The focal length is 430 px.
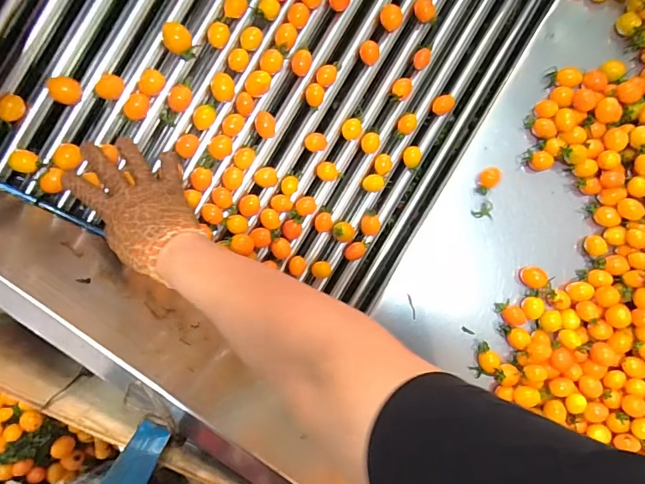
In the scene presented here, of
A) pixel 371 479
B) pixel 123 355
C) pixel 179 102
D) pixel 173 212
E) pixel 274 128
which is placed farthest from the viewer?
pixel 274 128

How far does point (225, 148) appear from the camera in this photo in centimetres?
49.4

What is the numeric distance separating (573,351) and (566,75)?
0.343 metres

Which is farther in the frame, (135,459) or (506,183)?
(506,183)

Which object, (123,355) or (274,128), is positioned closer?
(123,355)

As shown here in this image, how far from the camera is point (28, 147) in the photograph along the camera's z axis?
17.19 inches

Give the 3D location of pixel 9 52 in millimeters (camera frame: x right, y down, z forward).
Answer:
(-306, -185, 416)

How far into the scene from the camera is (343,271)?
60.2cm

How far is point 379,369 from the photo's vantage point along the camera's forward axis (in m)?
0.207

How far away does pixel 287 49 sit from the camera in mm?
493

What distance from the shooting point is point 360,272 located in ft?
2.003

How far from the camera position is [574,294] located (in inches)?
21.00

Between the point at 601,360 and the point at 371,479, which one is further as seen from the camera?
the point at 601,360

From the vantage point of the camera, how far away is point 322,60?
20.16 inches

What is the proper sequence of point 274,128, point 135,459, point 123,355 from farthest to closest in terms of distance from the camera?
point 274,128 → point 123,355 → point 135,459

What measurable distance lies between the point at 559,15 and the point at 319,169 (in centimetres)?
36.9

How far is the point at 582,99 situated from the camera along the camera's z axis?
1.702 feet

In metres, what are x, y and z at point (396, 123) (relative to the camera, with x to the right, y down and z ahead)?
(0.100, -0.159, 0.571)

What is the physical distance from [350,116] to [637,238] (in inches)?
15.03

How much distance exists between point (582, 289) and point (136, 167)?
0.536 metres

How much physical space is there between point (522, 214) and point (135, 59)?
0.501 meters

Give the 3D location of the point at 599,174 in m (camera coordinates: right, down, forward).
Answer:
(0.344, -0.084, 0.528)

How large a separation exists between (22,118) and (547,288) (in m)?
0.621
